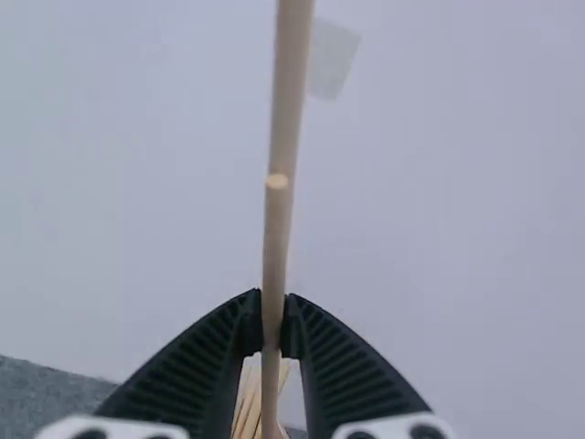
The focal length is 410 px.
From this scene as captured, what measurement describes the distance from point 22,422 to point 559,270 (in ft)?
1.615

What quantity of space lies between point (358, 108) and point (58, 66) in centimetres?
24.0

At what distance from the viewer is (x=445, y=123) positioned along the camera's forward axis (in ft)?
1.117

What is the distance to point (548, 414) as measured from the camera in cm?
43.9

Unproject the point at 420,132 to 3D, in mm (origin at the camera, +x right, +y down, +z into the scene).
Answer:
(98, -73, 343)

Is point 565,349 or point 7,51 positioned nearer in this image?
point 7,51

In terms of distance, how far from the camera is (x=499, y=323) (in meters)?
0.405

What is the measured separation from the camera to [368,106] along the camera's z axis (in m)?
0.336

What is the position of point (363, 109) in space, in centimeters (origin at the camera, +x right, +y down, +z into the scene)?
(5.0, -9.0, 33.6)

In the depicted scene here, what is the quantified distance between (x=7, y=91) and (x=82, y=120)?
0.060 metres

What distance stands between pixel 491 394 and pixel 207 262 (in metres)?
0.320

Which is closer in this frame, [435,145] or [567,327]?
[435,145]

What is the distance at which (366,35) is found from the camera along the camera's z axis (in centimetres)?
31.6

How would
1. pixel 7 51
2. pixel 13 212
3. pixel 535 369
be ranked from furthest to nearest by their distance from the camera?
pixel 535 369
pixel 13 212
pixel 7 51

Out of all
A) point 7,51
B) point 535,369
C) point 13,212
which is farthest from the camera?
point 535,369

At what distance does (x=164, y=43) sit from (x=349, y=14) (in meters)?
0.145

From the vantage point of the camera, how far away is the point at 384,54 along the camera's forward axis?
321mm

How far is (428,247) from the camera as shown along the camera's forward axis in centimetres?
37.9

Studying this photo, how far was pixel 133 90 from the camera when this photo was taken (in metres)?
0.336

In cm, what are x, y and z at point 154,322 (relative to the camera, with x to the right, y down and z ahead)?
(-14.4, 10.0, 40.4)

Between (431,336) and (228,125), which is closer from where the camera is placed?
(228,125)

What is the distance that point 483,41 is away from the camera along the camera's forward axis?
317 mm

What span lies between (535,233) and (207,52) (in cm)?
32.6
